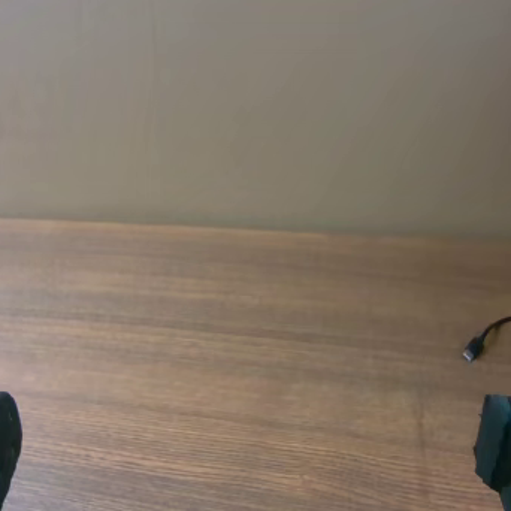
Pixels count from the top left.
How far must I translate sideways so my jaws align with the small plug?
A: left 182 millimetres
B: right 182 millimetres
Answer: B
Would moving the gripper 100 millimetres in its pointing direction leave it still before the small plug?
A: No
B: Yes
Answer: B
